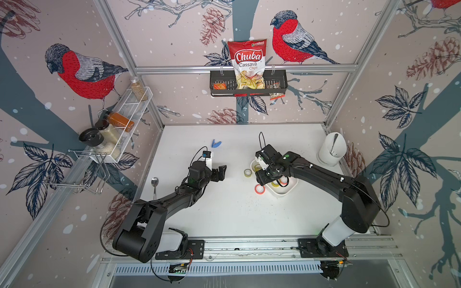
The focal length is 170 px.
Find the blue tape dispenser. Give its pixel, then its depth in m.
(214, 144), 1.092 m
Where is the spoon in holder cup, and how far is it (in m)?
(335, 137), 0.964 m
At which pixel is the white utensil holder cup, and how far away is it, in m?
(333, 149), 0.976 m
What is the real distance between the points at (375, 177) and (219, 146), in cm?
84.5
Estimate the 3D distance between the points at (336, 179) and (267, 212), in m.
0.452
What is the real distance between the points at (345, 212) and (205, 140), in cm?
85.3
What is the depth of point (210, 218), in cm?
84.9
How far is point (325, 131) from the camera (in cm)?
120.8
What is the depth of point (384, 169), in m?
0.811
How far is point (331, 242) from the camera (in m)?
0.619
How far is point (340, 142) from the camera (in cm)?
94.6
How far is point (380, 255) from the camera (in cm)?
73.1
